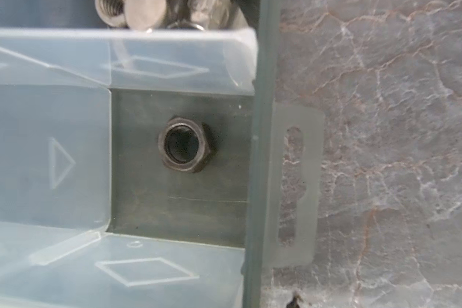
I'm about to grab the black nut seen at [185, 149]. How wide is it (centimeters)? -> Around 2.3 centimeters, I'd say.
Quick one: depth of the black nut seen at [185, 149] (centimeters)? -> The black nut seen at [185, 149] sits about 11.2 centimeters away.
